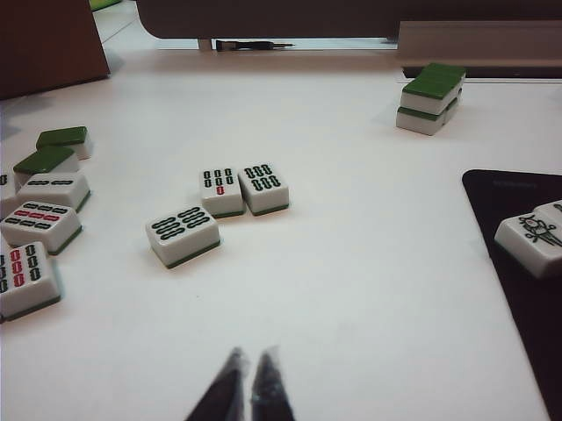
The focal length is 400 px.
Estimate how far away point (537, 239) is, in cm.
26.5
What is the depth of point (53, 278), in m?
0.265
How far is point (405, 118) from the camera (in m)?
0.449
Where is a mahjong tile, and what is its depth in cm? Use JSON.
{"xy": [186, 232], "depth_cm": 28.7}
